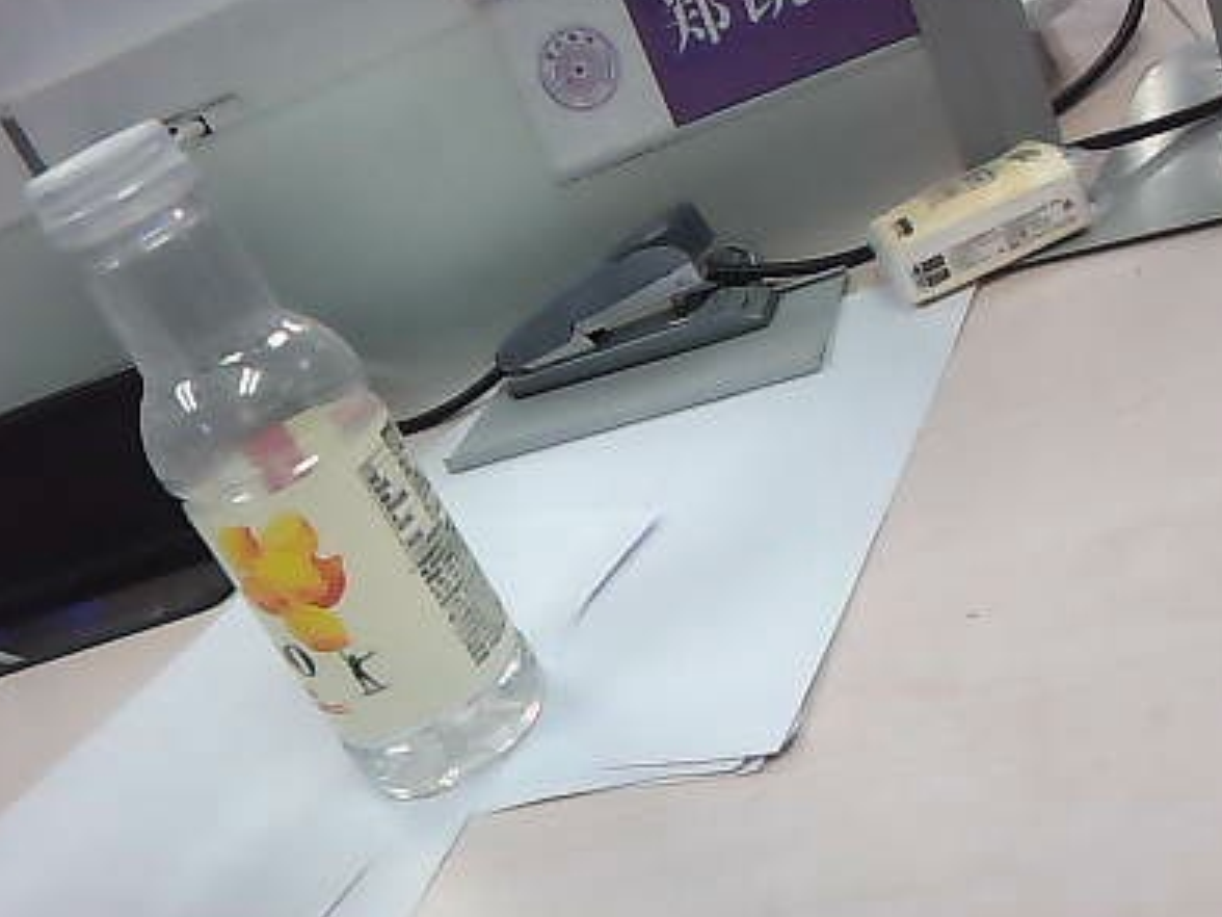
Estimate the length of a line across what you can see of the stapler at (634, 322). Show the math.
Real size ≈ 5.0 cm
Edges: (612, 254), (648, 361)
Apparent size = sqrt((648 - 612)^2 + (361 - 254)^2) = 113 px
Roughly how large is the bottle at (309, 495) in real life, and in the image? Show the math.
Real size ≈ 20.0 cm
Edges: (85, 150), (482, 763)
Apparent size = sqrt((482 - 85)^2 + (763 - 150)^2) = 730 px
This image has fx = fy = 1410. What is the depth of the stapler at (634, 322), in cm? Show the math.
Depth = focal length * real size / apparent size = 1410 * 5.0 / 113 = 62.4 cm
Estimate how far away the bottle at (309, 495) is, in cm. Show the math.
Depth = focal length * real size / apparent size = 1410 * 20.0 / 730 = 38.6 cm
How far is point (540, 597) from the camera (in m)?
0.505
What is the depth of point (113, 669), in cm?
61.9
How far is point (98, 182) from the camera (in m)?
0.355
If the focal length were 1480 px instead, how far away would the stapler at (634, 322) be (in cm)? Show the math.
Depth = focal length * real size / apparent size = 1480 * 5.0 / 113 = 65.5 cm
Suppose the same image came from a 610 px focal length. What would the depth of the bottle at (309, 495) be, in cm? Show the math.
Depth = focal length * real size / apparent size = 610 * 20.0 / 730 = 16.7 cm
